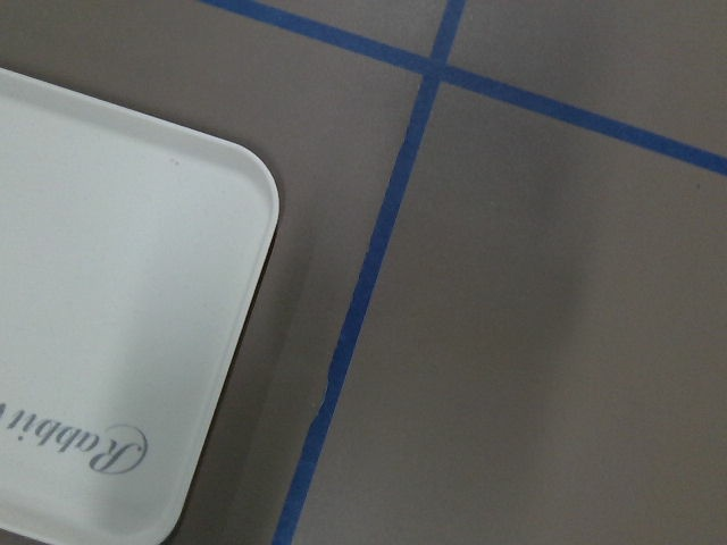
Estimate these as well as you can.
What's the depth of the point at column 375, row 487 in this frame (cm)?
28.4 centimetres.

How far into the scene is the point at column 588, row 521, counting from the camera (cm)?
28.6 centimetres.

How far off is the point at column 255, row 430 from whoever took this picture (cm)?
28.4 centimetres.

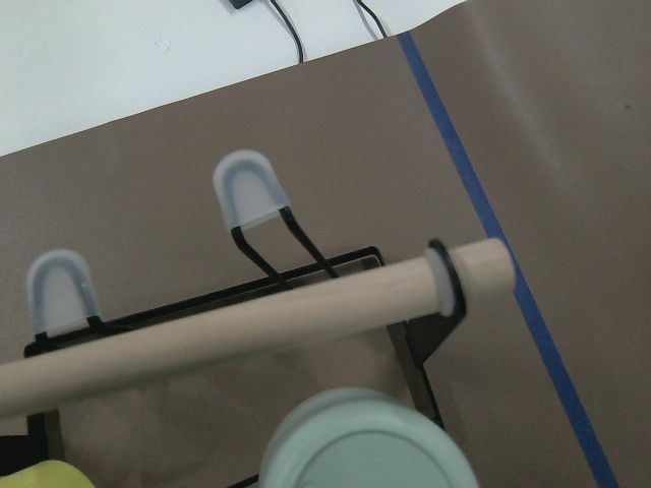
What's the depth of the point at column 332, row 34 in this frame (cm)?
50.1 centimetres.

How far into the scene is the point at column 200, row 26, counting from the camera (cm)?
52.3 centimetres.

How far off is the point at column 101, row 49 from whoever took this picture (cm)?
52.6 centimetres.

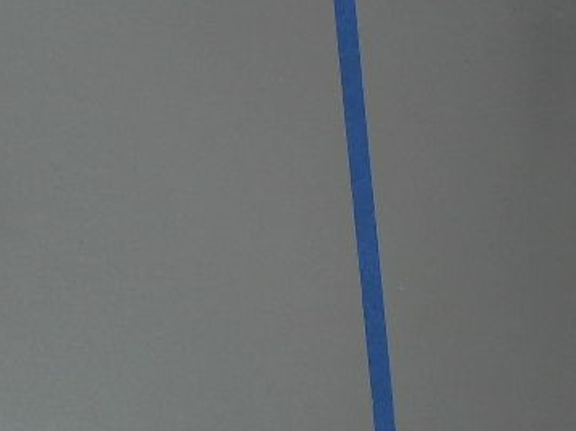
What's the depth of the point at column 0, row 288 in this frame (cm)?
36.2 centimetres.

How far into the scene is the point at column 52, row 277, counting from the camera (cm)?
36.1 centimetres.

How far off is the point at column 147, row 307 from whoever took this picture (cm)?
36.0 centimetres.

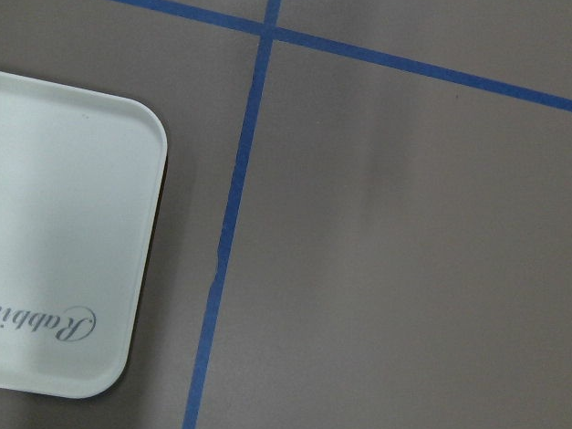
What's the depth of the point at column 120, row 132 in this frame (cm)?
31.9 centimetres.

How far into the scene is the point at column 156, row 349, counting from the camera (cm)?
32.6 centimetres.

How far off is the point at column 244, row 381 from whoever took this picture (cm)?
33.4 centimetres.

